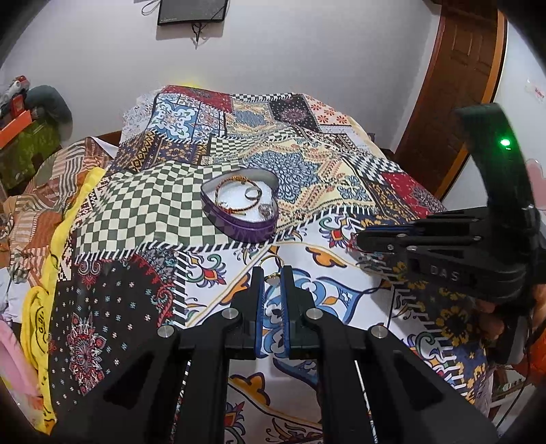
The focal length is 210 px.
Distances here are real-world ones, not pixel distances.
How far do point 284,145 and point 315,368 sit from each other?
0.379 m

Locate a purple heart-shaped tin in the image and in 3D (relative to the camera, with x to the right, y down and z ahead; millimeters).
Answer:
(239, 212), at (-39, -9, 235)

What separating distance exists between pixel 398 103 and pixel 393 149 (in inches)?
21.30

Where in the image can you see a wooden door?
(457, 85)

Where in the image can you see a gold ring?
(271, 270)

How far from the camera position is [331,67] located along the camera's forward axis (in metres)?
1.213

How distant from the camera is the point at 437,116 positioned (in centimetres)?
131.5

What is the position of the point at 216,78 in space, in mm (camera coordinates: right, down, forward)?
(-369, -905, 1082)

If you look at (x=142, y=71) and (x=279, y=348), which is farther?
(x=142, y=71)

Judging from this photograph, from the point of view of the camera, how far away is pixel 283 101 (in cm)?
70.8

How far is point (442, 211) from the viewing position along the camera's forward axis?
30.8 centimetres

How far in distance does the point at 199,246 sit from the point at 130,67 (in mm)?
1375

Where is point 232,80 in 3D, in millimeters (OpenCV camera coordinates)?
(-271, -907, 1130)

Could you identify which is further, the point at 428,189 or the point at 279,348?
the point at 428,189

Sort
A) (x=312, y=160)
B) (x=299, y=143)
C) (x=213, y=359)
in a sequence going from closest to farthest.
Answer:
(x=213, y=359) < (x=312, y=160) < (x=299, y=143)

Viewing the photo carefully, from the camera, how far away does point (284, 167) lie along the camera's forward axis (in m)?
0.327

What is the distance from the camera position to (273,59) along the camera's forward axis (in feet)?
3.571

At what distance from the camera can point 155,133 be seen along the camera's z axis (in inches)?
14.65

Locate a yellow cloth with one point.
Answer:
(38,307)

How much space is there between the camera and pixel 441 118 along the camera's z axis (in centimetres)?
127.8

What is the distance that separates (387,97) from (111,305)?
2.209 metres
